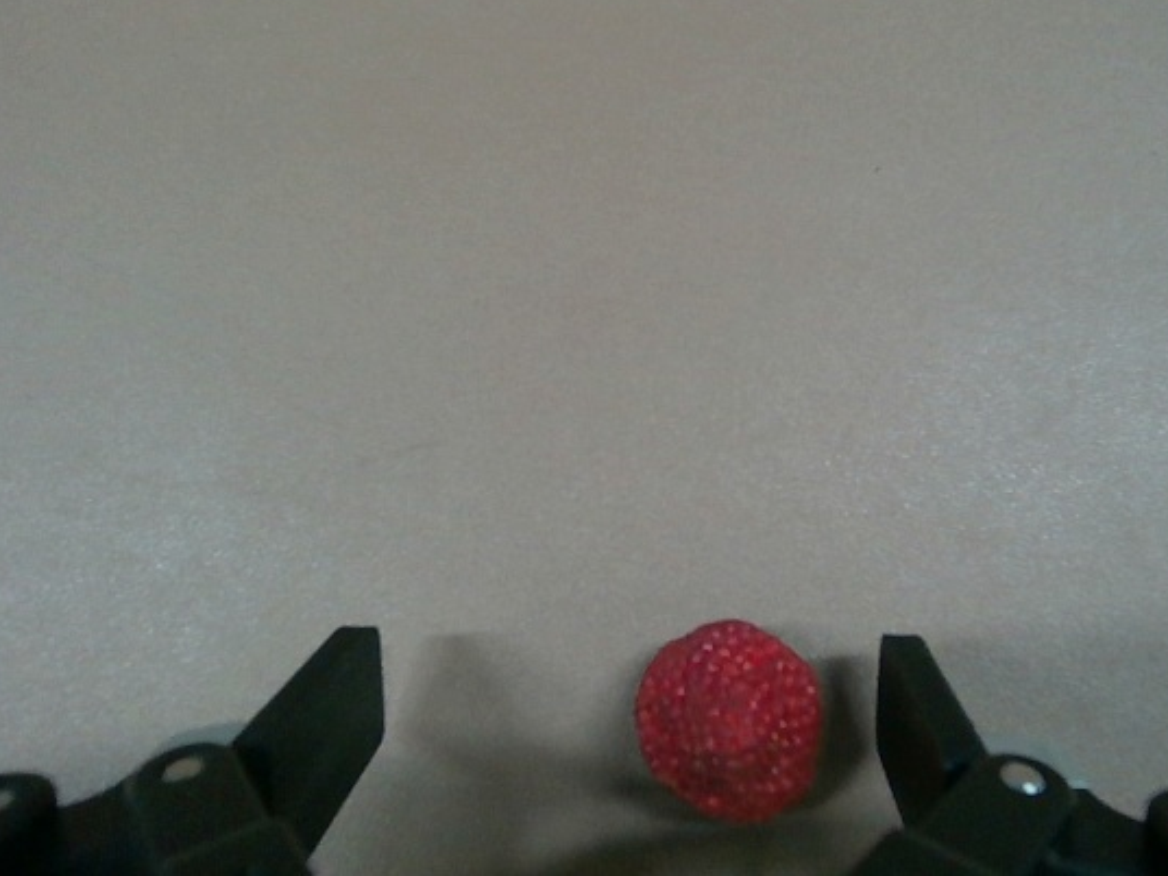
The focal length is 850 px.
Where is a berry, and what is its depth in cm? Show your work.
Position in the image: (728, 711)
Edges: (650, 662), (814, 777)
Apparent size = √((814 - 650)² + (777 - 662)²) = 200 px
Real size ≈ 3.3 cm
Distance from the camera = focal length × real size / apparent size = 850 × 3.3 / 200 = 14.0 cm
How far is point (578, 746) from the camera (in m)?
0.148
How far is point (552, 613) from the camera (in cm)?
15.5
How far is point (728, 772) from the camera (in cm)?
13.5
